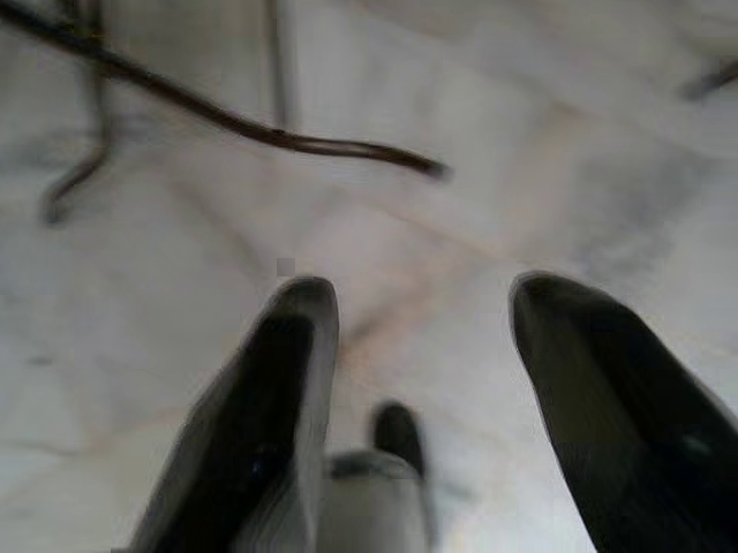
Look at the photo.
**For this image, determine the depth of the surface at (x=532, y=279). Report lengths in millimetres.**
94

**Quick one: depth of the surface at (x=349, y=53)? Report lengths in millimetres.**
806

**Quick check: how far is the surface at (x=349, y=53) from the surface at (x=432, y=317)? Report lengths in millimetres.**
487

**Tell me the distance between the camera and the surface at (x=255, y=201). Report lengths in millimetres.**
780

**Report the depth value at the surface at (x=714, y=50). Report lengths in millimetres.**
775

**Is it the case that the surface at (x=432, y=317) lies farther from the camera than the surface at (x=617, y=72)?**
No

